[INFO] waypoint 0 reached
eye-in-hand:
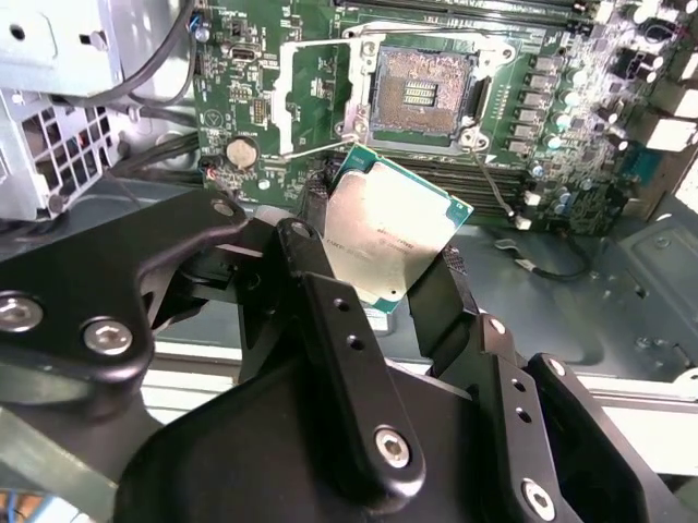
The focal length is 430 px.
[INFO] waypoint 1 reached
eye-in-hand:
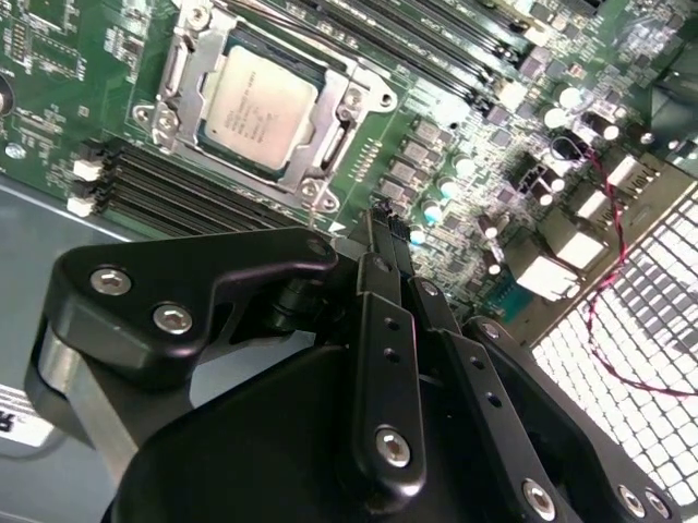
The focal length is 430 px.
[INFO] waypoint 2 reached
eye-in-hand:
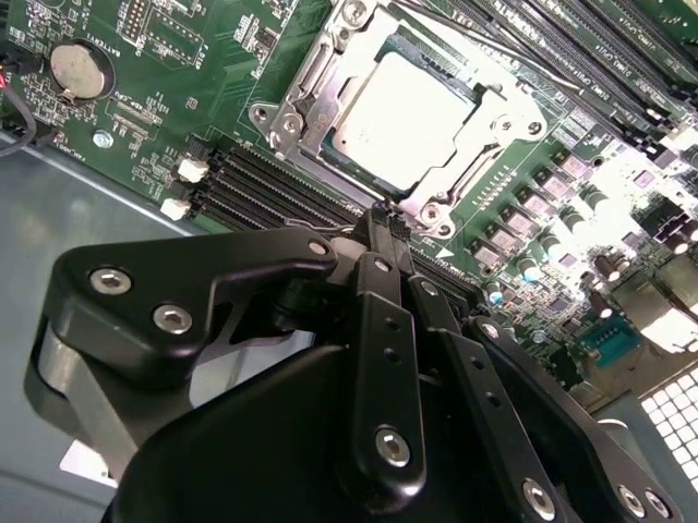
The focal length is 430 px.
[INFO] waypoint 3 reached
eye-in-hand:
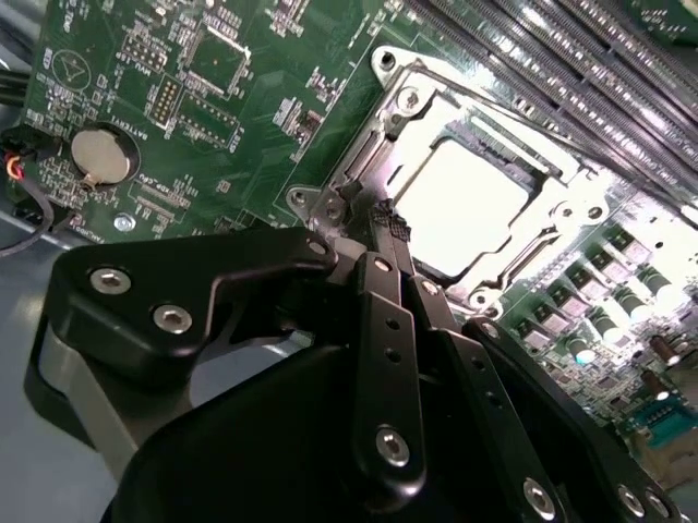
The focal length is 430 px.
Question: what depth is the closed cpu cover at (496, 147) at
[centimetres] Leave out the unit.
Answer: 14.6

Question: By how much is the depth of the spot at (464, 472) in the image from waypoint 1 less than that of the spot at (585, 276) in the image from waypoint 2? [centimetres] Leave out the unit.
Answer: 13.2

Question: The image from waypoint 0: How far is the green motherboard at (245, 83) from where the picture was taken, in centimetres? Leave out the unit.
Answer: 27.0

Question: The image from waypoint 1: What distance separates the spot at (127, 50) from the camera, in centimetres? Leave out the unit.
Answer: 18.0

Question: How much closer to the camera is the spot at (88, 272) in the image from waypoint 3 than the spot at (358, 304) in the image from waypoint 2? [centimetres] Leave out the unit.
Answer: 2.6

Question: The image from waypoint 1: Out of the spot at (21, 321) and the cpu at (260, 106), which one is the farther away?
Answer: spot at (21, 321)

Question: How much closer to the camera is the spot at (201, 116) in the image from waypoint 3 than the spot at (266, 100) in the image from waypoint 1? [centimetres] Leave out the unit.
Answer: 3.5

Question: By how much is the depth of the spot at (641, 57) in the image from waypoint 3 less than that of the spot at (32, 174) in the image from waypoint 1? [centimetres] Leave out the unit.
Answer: 8.4

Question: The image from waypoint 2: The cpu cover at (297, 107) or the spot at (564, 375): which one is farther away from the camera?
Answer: spot at (564, 375)

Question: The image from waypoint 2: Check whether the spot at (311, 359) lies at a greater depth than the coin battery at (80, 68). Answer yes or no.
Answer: No.

